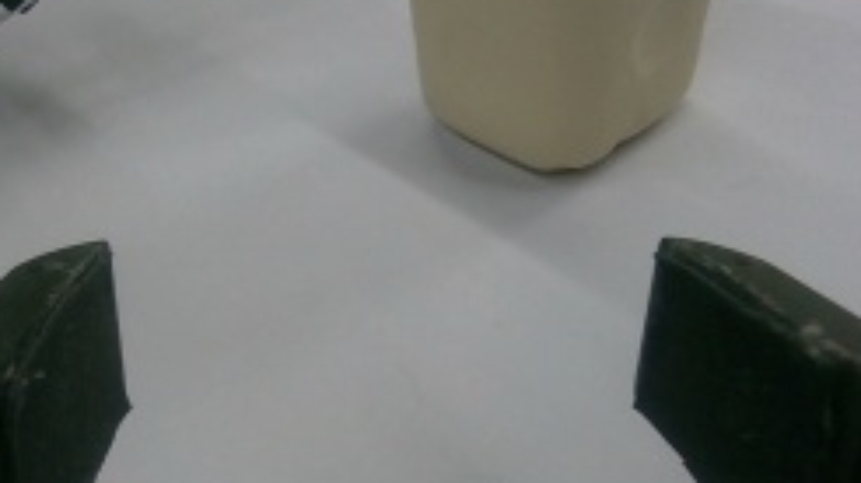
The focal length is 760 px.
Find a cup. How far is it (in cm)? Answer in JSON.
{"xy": [558, 12], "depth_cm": 22.3}
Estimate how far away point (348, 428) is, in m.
0.213
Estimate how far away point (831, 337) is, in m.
0.077
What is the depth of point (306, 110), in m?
0.329
